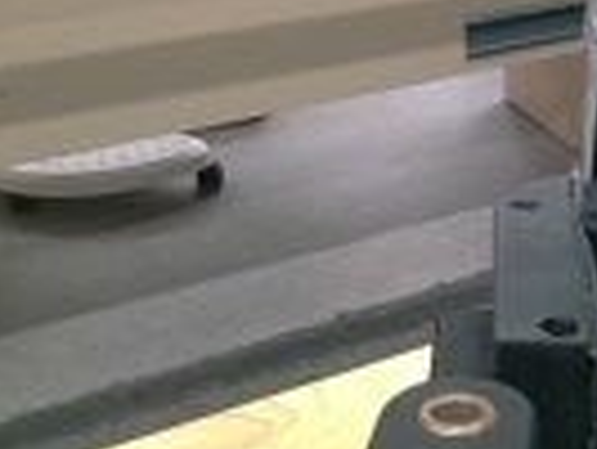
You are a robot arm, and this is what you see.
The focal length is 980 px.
> In terms of distance from the camera, does point 20,338 exceed point 365,105?
nope
> Is point 2,231 nearer than 4.4 metres to the camera or not?
yep
> what is distance of point 87,29 to the camera
[m] Round it. Leave out the unit.
1.3
> does the camera sit more than 5 metres from point 302,145
nope
> From where this photo was taken, how far away is point 491,20 (m)? Round it. Leave out the unit.
1.5
> I'm wondering how far point 527,410 is from point 491,20. [m] Round it. Leave out the unit.
1.5
